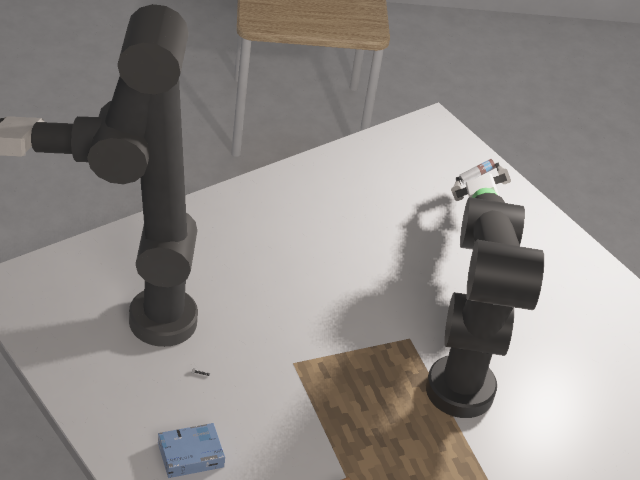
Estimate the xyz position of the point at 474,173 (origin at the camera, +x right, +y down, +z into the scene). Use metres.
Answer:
(0.293, -0.126, 2.552)

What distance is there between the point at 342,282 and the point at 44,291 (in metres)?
0.532

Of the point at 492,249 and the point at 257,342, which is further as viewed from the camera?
the point at 257,342

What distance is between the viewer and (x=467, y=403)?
2.225m

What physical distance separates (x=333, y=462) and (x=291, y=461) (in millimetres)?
68

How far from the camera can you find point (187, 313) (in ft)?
7.550

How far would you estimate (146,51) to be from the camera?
187.9cm

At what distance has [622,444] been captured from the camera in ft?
7.369

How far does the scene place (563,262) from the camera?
255.7 cm

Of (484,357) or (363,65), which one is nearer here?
(484,357)

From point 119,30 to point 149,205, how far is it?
8.278 feet

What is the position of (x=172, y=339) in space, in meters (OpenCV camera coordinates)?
(-0.249, 0.168, 2.274)

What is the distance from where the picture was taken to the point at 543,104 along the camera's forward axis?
4.479 metres

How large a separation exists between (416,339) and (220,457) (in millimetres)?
453

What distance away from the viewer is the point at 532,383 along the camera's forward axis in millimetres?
2323

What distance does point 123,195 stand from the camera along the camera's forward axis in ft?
12.845

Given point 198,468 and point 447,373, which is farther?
point 447,373

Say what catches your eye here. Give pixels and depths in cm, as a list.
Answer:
- battery [477, 171]: 255.2 cm
